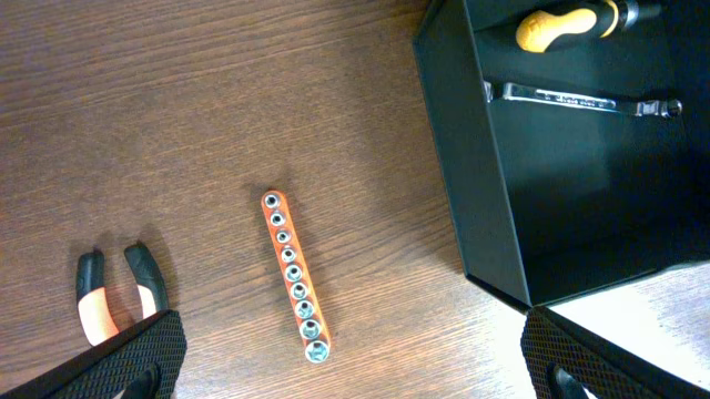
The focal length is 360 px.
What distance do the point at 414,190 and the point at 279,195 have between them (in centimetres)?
9.8

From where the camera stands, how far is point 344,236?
26.3cm

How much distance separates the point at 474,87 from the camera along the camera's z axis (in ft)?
0.623

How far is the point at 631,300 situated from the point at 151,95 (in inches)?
15.53

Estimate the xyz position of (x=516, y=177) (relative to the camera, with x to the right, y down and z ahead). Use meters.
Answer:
(0.121, -0.017, 0.271)

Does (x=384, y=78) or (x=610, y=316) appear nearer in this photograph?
(x=384, y=78)

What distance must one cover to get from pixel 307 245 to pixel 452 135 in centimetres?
12.5

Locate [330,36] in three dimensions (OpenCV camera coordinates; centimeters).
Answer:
(-1.9, -11.8, 25.8)

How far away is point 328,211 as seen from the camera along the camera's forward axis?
26.1 centimetres

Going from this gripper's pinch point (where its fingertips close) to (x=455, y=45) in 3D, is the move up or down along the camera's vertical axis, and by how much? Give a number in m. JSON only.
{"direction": "up", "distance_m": 0.120}

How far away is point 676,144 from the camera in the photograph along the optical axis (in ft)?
0.923

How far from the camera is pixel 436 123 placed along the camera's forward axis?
0.257 meters

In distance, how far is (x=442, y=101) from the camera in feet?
0.781

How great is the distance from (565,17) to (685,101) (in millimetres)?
128

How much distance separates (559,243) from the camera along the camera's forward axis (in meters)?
0.275

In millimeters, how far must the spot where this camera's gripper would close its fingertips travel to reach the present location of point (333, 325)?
179

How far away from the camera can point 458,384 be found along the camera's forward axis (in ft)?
0.898

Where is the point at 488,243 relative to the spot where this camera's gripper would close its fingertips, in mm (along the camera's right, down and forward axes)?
(81, -7, 123)

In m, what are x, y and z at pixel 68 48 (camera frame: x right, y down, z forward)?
(-0.197, -0.104, 0.244)

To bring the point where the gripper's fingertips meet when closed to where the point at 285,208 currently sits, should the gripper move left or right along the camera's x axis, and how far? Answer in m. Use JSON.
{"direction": "left", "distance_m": 0.047}

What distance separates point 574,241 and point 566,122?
91 millimetres

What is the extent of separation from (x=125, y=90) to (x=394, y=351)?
268 mm

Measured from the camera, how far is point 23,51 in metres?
0.242

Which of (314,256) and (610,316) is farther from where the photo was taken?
(610,316)
